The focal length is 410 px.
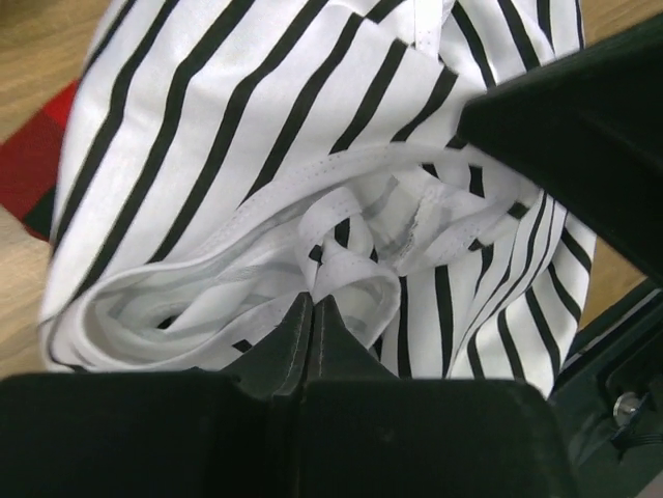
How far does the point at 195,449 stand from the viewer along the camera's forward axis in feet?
0.103

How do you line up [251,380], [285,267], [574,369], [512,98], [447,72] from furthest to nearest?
[574,369] > [285,267] > [447,72] > [512,98] > [251,380]

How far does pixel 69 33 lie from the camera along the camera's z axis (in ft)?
0.610

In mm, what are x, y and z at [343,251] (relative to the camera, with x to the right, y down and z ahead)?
(3, -1, 139)

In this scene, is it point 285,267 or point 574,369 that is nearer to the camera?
point 285,267

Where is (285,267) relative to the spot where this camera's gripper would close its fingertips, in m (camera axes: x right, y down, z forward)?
(-0.013, -0.014, 0.009)

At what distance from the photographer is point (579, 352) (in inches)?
12.16

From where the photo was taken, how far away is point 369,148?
0.465 feet

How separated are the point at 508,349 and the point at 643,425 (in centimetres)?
22.0

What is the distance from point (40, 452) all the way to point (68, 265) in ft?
0.442

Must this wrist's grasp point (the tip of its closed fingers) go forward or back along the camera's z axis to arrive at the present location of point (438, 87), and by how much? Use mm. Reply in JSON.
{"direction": "back", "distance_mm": 20}

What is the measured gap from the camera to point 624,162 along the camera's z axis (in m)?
0.097

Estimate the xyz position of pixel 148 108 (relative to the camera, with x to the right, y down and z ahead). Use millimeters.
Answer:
(-63, -50, 138)

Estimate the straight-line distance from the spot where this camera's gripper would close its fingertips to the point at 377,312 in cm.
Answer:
2.4

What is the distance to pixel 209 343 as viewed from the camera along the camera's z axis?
0.152 m

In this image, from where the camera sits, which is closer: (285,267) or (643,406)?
(285,267)

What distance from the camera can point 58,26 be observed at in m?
0.184

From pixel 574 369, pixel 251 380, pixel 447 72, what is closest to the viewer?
pixel 251 380

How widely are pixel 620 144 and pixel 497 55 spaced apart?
0.101 meters

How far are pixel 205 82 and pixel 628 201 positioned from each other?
129mm

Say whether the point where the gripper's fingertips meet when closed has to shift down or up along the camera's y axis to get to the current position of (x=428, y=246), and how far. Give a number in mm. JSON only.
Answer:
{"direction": "up", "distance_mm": 22}

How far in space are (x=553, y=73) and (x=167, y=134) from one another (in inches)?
4.68

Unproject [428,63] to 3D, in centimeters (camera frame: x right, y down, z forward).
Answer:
(3.0, -6.0, 12.8)

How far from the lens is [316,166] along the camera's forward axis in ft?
0.471

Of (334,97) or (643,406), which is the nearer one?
(334,97)

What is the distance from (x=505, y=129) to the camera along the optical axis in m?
0.115
